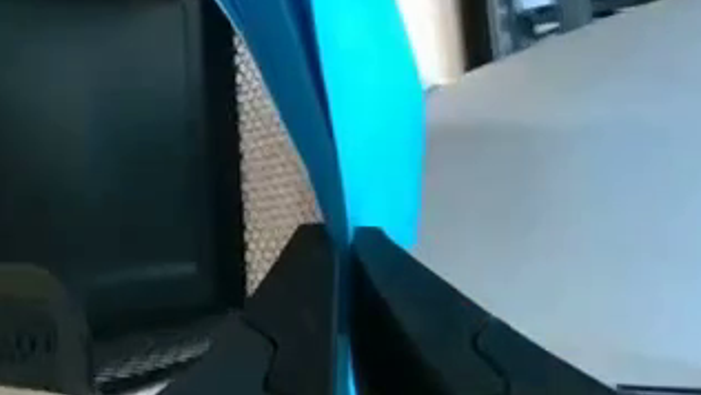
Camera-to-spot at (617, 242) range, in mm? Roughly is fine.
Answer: 227 millimeters
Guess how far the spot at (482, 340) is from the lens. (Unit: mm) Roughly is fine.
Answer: 72 millimeters
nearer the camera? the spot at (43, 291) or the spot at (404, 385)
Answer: the spot at (404, 385)
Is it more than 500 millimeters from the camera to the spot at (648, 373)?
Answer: nope
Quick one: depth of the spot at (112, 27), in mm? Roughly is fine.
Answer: 179 millimeters
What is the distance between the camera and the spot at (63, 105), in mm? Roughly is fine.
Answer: 164 millimeters
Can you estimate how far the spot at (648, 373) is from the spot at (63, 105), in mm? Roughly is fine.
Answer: 193 millimeters
